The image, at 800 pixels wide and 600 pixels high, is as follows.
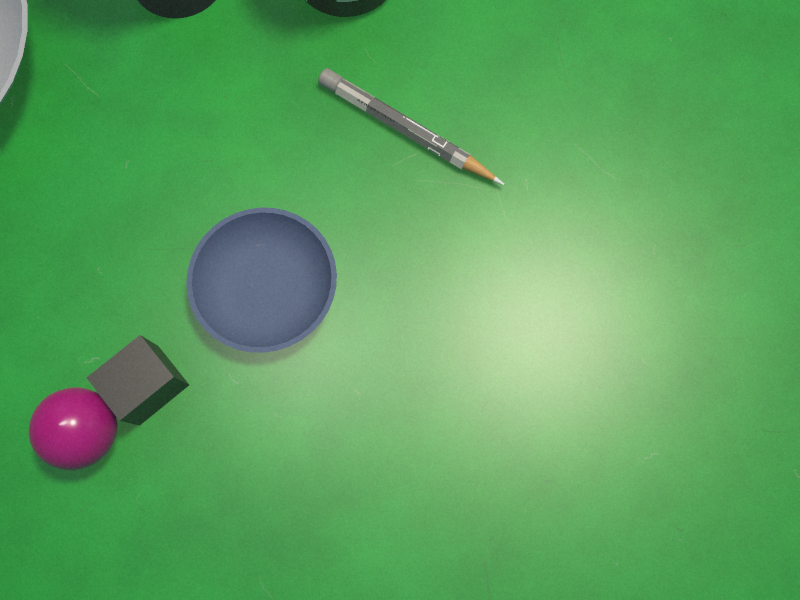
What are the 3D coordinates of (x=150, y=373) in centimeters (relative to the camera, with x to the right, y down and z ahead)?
(-12.9, 3.8, 41.3)

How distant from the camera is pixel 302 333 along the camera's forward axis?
43.2cm

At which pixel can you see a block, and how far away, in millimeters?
(137, 381), 412 millimeters

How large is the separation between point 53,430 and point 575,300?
0.285 metres

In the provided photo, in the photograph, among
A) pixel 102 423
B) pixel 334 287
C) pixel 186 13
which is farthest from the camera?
pixel 186 13

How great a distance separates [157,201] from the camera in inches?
18.47

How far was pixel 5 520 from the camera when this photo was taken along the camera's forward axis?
427 millimetres

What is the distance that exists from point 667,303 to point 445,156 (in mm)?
153

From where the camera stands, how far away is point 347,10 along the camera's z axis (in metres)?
0.486

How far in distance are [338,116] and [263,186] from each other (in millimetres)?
62

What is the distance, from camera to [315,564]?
0.423 meters

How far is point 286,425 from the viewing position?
43.9cm

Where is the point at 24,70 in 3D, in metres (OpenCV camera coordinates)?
(-0.229, -0.140, 0.488)

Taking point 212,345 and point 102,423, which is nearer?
point 102,423

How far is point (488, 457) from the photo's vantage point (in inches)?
17.16

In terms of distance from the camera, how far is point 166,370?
0.413 metres

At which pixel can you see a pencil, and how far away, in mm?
[403, 124], 470 mm

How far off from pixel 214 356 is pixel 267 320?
0.117ft

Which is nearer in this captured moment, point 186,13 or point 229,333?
point 229,333
